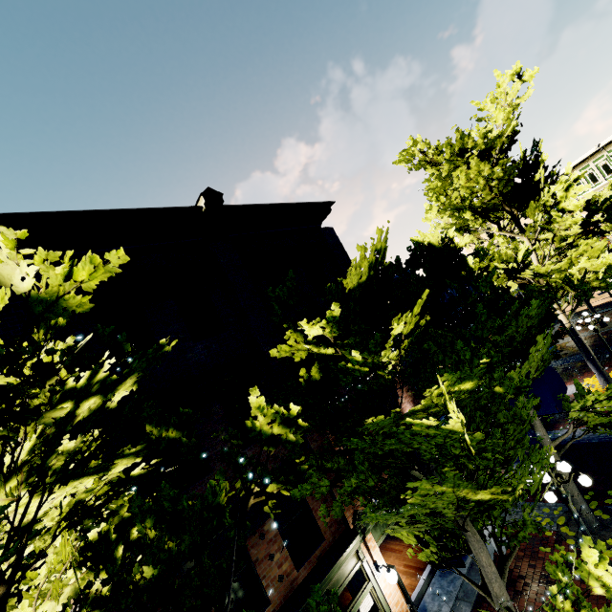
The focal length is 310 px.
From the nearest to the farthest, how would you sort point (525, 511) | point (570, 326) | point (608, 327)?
point (525, 511) < point (570, 326) < point (608, 327)

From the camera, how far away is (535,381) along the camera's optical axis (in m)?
10.9

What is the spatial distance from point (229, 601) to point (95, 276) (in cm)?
340

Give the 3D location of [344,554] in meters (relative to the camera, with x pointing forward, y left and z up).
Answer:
(7.64, -0.97, -6.20)

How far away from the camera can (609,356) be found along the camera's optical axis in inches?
745

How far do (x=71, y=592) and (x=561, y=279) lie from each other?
77.2 ft

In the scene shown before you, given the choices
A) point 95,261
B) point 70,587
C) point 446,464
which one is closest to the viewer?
point 95,261

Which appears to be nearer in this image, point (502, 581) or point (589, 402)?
point (502, 581)

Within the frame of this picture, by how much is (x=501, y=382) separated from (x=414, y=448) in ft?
6.51

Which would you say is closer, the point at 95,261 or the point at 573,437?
the point at 95,261

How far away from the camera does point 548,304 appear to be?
9.09 metres

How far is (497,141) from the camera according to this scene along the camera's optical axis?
16.3 meters

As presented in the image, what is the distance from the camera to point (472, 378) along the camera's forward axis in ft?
16.5

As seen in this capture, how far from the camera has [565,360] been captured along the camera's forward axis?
839 inches

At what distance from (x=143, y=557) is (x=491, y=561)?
6.33 meters

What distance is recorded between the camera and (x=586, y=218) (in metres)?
14.4

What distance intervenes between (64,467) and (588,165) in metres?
52.9

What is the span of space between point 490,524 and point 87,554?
7405mm

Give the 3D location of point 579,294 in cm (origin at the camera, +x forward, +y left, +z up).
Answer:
(1432, -1278, 56)

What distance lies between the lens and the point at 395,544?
41.5 feet

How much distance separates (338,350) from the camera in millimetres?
5613

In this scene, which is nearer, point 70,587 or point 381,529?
point 70,587

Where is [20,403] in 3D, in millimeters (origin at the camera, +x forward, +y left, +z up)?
(3062, 2857, -971)
